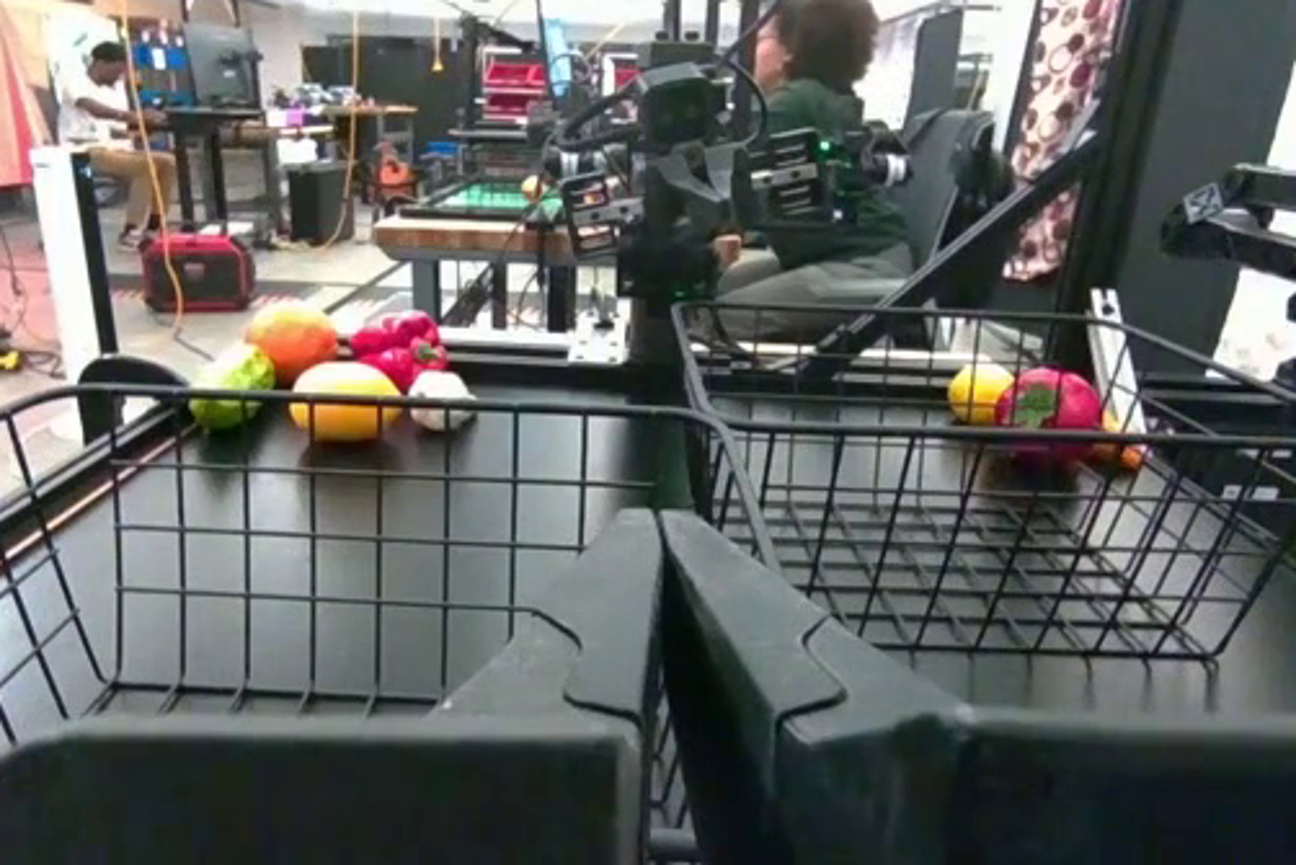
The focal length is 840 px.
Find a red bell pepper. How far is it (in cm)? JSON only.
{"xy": [391, 331], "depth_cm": 74.0}
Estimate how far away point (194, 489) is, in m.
0.539
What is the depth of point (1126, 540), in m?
0.521
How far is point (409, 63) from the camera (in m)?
4.561
